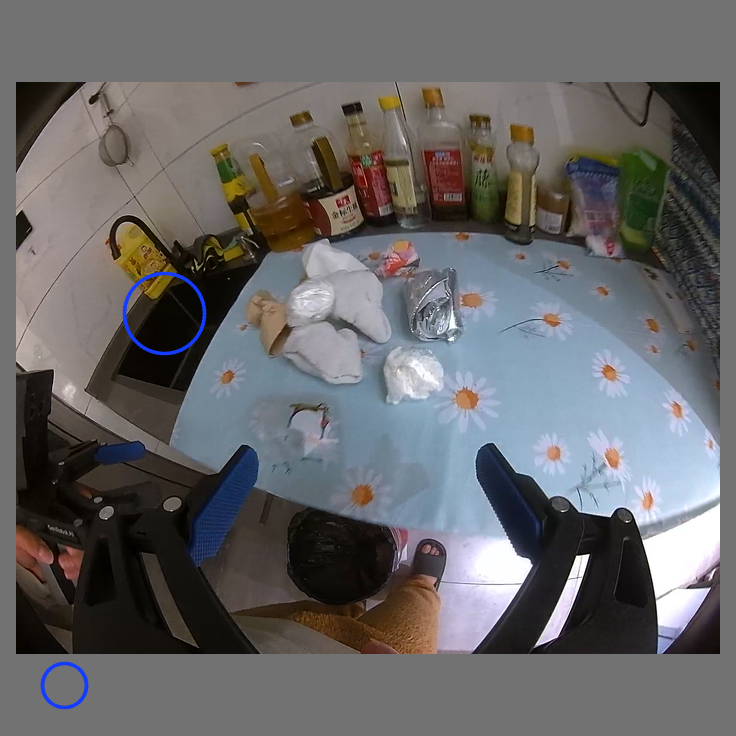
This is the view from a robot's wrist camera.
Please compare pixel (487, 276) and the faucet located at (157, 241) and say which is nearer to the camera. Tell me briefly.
Pretty sure it's pixel (487, 276).
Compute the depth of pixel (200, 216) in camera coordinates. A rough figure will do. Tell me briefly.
Approximately 22 inches.
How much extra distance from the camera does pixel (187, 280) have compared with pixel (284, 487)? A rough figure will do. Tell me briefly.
It's 13 inches deeper.
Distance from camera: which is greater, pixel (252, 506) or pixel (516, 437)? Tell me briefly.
Pixel (252, 506) is more distant.
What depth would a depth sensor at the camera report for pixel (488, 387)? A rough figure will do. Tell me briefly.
10 inches or so.
